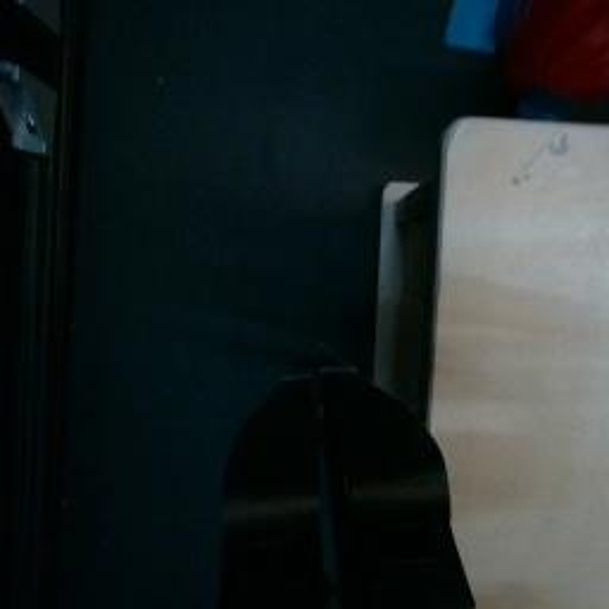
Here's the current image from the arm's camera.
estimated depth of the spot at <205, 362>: 26.1 centimeters
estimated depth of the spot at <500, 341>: 14.2 centimeters
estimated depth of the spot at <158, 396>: 26.2 centimeters
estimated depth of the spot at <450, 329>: 14.1 centimeters
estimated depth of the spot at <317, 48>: 24.9 centimeters
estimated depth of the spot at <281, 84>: 25.0 centimeters
